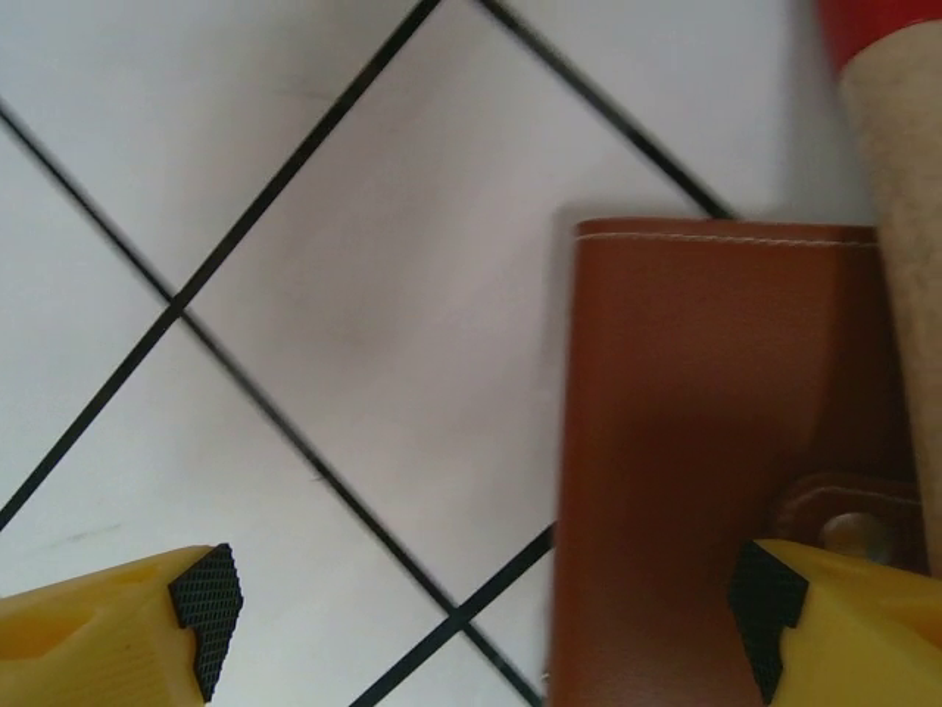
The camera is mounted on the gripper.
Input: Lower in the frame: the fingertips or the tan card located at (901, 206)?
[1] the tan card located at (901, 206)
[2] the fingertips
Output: 2
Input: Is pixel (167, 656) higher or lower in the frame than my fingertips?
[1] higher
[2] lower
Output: 2
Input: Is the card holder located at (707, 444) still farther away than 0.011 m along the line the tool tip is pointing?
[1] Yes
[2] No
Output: 1
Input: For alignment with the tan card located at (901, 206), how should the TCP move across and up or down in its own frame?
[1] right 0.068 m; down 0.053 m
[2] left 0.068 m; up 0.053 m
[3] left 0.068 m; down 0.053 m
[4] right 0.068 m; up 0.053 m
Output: 4
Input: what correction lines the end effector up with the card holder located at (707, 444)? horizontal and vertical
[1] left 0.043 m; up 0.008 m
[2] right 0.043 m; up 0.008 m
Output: 2
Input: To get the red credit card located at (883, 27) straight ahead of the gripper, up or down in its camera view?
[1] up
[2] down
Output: 1
